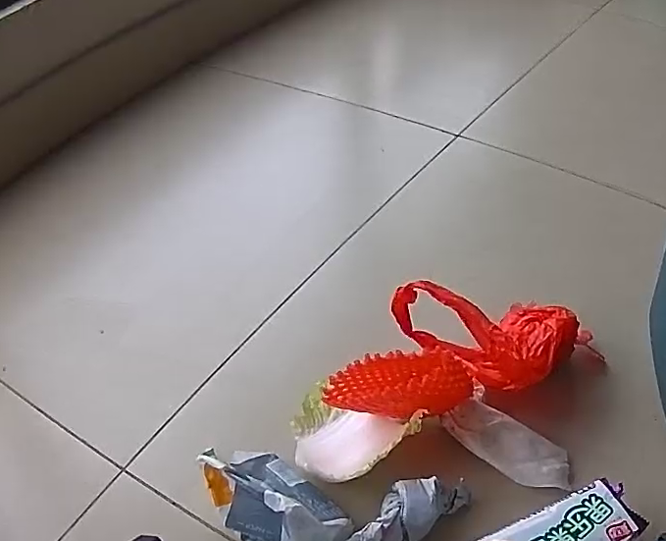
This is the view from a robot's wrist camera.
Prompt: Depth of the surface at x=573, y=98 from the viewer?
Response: 99.0 centimetres

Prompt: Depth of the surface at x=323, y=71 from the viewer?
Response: 106.1 centimetres

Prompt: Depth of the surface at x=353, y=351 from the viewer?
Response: 65.2 centimetres

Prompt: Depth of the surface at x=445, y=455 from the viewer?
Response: 55.8 centimetres

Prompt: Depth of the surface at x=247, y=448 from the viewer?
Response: 57.8 centimetres

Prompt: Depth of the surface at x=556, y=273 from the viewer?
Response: 71.5 centimetres

